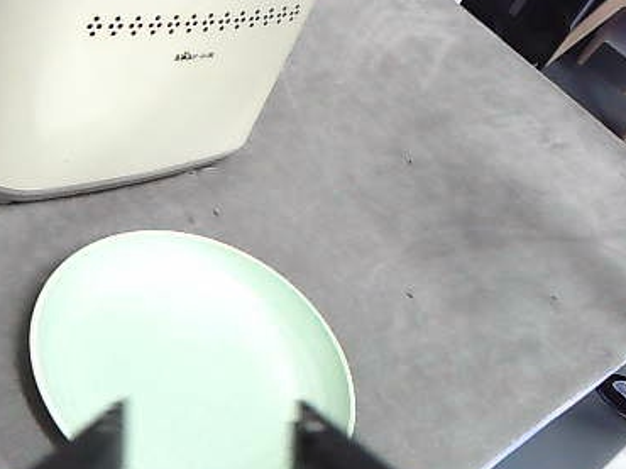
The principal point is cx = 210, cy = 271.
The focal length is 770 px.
Operator: From the gripper's fingertips, what is the position of the toaster, in mm? Axes: x right, y up, z forward.
Robot: (-70, 145, 292)
